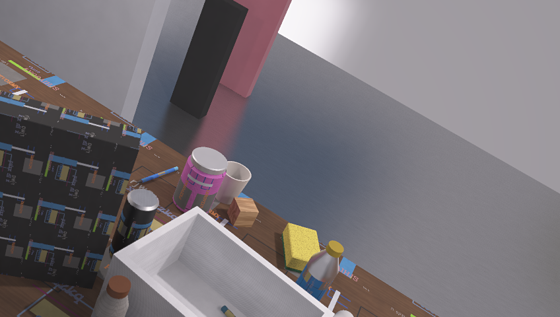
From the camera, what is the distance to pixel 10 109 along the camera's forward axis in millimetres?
654

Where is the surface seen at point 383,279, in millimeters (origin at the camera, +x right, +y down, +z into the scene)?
(540, 634, 2715)

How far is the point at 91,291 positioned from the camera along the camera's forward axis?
0.832 meters

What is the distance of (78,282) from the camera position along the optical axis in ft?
2.696

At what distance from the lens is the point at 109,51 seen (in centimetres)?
204.2

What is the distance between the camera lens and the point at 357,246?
2.868m

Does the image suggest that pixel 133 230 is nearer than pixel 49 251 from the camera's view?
No

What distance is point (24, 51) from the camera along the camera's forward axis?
220.1 cm

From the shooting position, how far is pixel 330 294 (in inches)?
41.75

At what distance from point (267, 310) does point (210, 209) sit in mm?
305

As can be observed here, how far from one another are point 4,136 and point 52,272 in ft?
0.817

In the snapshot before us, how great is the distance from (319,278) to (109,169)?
42.7 centimetres

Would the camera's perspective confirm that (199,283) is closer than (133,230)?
No

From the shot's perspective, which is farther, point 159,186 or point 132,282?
point 159,186

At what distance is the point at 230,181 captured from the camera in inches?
44.09

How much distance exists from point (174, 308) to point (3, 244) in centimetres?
27.2

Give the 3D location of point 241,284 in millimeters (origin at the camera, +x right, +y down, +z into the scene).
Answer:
(-67, 220, 903)
